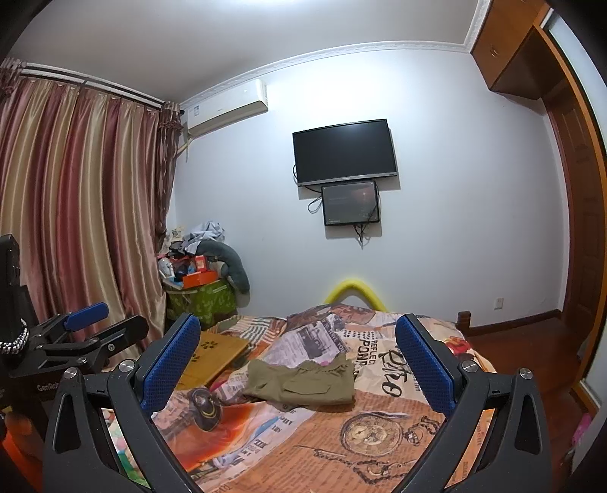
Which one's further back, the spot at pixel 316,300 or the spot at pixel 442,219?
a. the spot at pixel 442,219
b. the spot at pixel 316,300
b. the spot at pixel 316,300
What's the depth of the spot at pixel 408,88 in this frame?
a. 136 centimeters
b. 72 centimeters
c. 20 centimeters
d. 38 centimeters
a. 136 centimeters
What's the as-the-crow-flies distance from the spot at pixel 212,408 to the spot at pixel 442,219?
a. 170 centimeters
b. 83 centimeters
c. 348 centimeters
a. 170 centimeters
